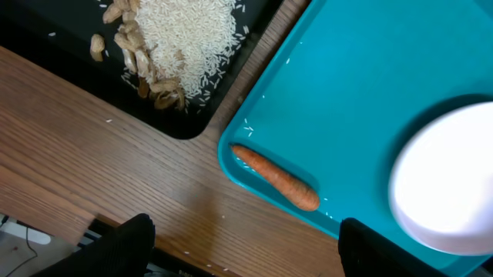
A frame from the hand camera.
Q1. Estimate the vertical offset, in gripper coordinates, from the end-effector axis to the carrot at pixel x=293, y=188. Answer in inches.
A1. down 4.2 in

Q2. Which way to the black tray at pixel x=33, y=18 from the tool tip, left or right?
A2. left

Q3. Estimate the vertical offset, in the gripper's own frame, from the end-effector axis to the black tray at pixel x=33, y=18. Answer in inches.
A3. up 2.8 in

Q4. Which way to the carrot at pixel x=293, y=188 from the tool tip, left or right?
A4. right

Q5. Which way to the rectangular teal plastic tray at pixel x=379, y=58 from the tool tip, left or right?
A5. right

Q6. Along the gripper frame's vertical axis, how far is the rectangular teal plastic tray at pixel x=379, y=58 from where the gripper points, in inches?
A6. up 1.4 in

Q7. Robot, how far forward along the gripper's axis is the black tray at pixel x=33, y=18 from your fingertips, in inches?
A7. 7.4 in

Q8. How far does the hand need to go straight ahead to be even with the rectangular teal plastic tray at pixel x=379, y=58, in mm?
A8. 196 mm

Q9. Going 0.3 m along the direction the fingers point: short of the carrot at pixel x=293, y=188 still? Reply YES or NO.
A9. NO

